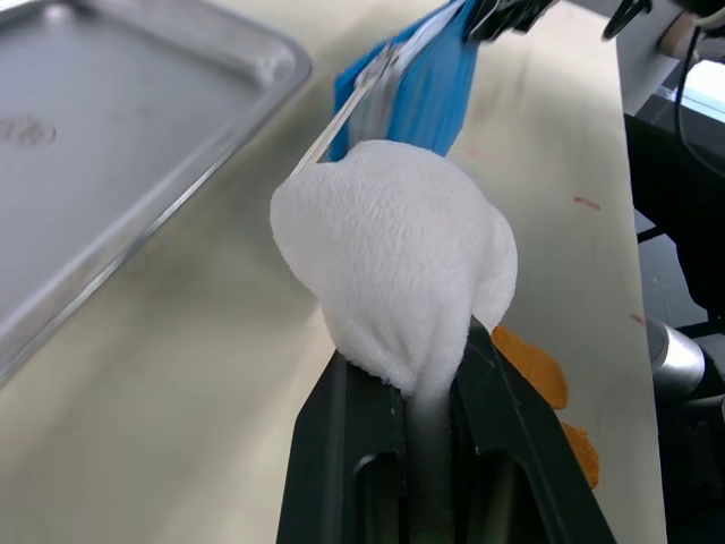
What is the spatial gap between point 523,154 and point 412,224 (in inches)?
11.49

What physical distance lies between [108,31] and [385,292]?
342 mm

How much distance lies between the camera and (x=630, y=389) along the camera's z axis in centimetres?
21.5

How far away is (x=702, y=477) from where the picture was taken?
0.958ft

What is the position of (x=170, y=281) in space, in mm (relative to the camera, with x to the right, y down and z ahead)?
(-82, 4, 187)

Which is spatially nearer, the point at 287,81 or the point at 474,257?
the point at 474,257

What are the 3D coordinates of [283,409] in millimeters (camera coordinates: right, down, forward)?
(-31, 52, 168)

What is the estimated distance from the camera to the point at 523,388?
0.209 feet

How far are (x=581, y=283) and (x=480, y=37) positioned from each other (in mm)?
146

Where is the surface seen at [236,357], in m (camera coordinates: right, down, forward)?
(-0.051, 0.034, 0.175)

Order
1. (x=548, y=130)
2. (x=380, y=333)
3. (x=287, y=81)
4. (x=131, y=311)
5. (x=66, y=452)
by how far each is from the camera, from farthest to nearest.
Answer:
1. (x=548, y=130)
2. (x=287, y=81)
3. (x=131, y=311)
4. (x=66, y=452)
5. (x=380, y=333)

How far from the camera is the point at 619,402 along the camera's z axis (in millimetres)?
209

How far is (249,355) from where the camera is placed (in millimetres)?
177

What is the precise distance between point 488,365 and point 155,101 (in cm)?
27.2

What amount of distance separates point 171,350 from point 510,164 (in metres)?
0.253

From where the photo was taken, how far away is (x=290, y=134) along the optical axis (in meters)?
0.267

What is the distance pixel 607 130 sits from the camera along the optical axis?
1.281 feet

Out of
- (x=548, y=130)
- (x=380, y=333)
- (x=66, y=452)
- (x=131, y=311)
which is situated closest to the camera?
(x=380, y=333)

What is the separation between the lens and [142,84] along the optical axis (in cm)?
27.2

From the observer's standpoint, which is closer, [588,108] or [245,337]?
[245,337]

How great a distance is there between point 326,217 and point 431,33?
131mm

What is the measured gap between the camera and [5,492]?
0.132 m
